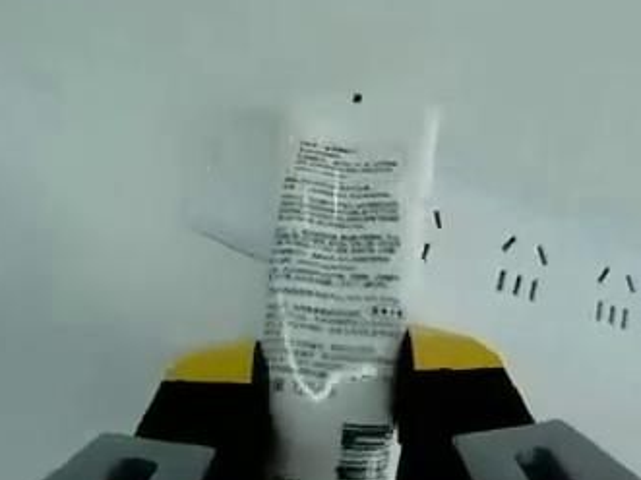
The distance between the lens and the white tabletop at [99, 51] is 19cm.
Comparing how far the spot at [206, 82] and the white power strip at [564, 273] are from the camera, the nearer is the white power strip at [564, 273].
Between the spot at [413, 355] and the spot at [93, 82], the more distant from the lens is the spot at [93, 82].
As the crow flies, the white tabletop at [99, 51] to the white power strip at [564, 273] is 26cm.
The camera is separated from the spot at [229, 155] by 16cm.
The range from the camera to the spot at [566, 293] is 13cm.
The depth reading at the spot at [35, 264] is 15cm.
